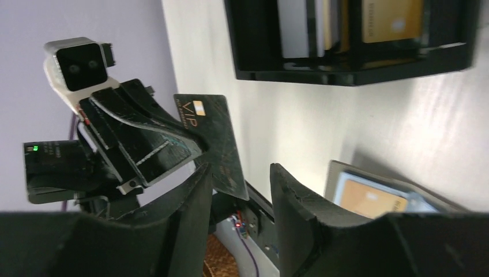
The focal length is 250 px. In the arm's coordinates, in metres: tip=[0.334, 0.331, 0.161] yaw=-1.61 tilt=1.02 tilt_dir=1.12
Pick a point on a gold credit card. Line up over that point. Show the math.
Gold credit card: pixel (392, 17)
Where the gripper would land: (382, 109)
Error right in the image ≈ -0.011 m (measured in the arm's xy plane; from this camera angle, the point appears right of the landing spot)
Error up in the image ≈ 0.074 m
Image right, in the arm's axes = (cos(yaw), sin(yaw)) = (cos(-1.61), sin(-1.61)) = (-0.039, -0.999)
Image up, in the arm's axes = (-sin(yaw), cos(yaw)) = (0.999, -0.039)
Move = error right × image right + error up × image up = -0.011 × (-0.039, -0.999) + 0.074 × (0.999, -0.039) = (0.074, 0.008) m
Target = tip + move = (0.334, 0.331) + (0.074, 0.008) = (0.408, 0.339) m
Distance to move = √(0.074² + 0.008²) = 0.074 m
Lined up already (within 0.02 m)? 0.074 ≥ 0.02, so no
